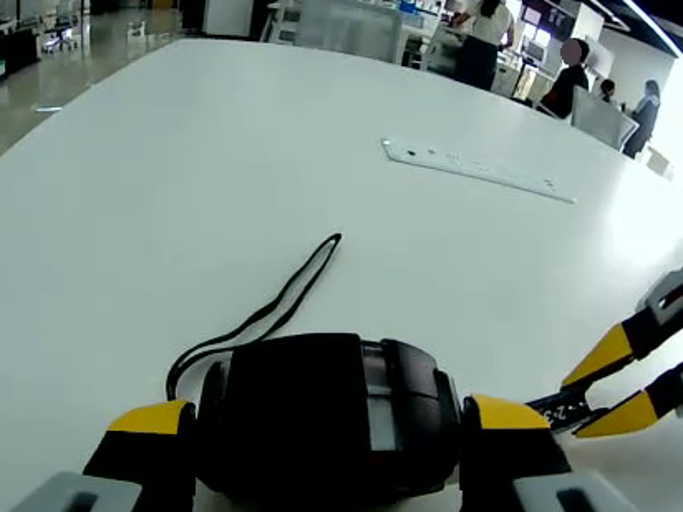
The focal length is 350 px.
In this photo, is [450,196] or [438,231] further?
[450,196]

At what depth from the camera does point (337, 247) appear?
244mm

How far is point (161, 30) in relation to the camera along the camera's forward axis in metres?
3.720

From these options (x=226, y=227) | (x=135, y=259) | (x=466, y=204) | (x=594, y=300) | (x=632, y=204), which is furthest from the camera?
(x=632, y=204)

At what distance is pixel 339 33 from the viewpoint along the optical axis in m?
1.302

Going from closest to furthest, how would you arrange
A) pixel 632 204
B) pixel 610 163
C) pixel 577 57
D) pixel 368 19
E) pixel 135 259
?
pixel 135 259 < pixel 632 204 < pixel 610 163 < pixel 368 19 < pixel 577 57

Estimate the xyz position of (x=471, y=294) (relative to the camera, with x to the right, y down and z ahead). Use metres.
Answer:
(0.093, 0.028, 0.238)

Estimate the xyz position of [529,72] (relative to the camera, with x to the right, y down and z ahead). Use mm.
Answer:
(2067, -1996, 3031)

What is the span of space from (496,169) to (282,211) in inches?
12.18

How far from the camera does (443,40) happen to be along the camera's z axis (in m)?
2.561

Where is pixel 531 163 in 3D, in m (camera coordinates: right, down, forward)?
(0.309, -0.149, 0.494)

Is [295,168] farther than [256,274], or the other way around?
[295,168]

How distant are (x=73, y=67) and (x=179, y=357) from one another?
435.0cm

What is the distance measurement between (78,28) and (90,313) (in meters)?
5.654

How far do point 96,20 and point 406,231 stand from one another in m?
6.301

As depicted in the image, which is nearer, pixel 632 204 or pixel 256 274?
pixel 256 274

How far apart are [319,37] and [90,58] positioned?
3.486 m

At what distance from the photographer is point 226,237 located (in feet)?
0.748

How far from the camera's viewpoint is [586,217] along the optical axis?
398 mm

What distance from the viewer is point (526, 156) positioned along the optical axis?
51.3 centimetres

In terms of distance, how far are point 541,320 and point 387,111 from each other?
38.5 cm

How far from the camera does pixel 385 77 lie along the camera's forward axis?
0.692 metres

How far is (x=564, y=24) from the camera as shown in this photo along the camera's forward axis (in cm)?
242.7
